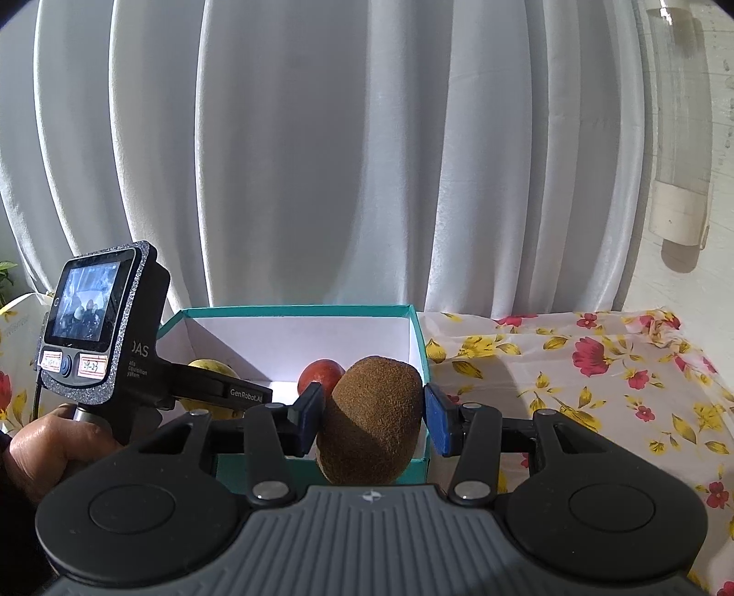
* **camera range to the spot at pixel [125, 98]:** 302 millimeters
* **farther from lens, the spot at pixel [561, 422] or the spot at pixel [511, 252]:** the spot at pixel [511, 252]
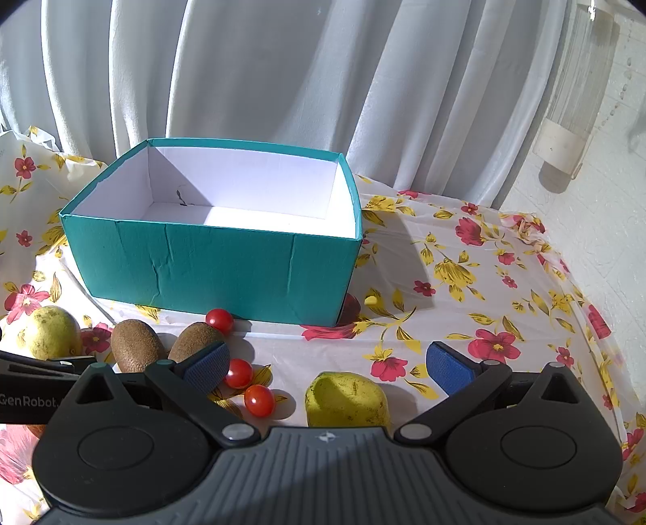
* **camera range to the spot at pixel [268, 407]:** 214 millimeters
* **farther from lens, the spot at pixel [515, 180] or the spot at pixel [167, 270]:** the spot at pixel [515, 180]
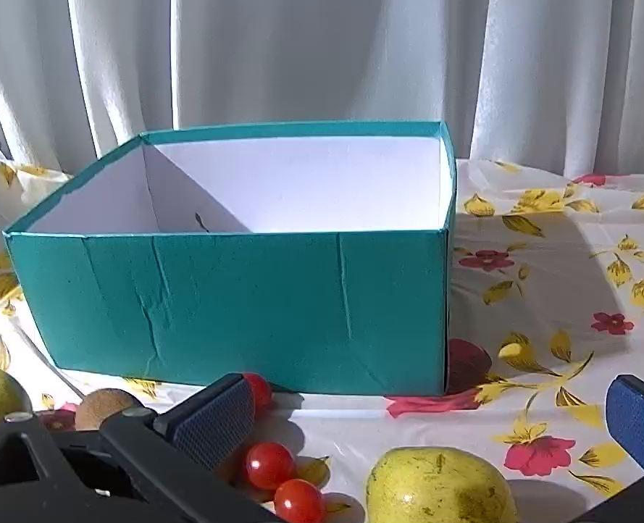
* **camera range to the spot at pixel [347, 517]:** 246 millimeters
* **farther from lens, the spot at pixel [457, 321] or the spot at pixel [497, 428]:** the spot at pixel [457, 321]
